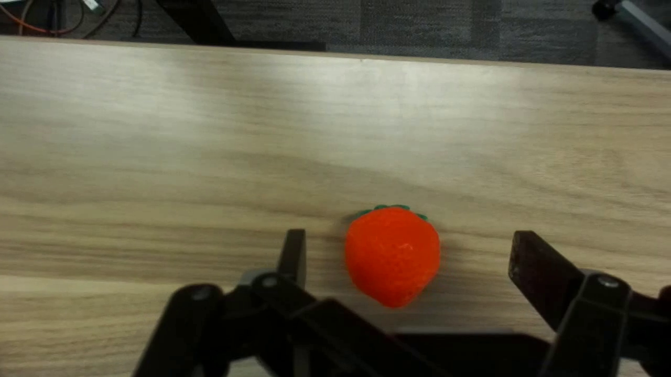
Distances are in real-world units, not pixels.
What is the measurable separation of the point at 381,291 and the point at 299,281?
5.0 cm

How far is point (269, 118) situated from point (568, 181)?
0.550 feet

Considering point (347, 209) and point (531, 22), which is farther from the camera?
point (531, 22)

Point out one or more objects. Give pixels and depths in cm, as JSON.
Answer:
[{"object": "red strawberry toy", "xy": [393, 256], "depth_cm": 16.9}]

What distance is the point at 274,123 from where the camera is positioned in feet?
0.66

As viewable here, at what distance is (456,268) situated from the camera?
21.3 centimetres

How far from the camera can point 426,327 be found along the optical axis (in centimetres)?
21.5

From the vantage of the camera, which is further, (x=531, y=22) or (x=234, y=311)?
(x=531, y=22)

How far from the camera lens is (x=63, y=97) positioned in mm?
196

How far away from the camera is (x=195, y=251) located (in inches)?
8.05

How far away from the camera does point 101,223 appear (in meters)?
0.20

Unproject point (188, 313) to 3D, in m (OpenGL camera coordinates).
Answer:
(-0.038, -0.032, -0.099)

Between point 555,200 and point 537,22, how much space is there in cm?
134.5

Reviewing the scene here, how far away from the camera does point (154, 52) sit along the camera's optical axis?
197 millimetres

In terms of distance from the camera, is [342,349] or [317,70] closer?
[342,349]

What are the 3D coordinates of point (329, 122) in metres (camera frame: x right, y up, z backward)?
(-0.004, 0.036, -0.204)

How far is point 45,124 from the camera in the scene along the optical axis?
196 millimetres

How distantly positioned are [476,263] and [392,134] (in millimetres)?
85
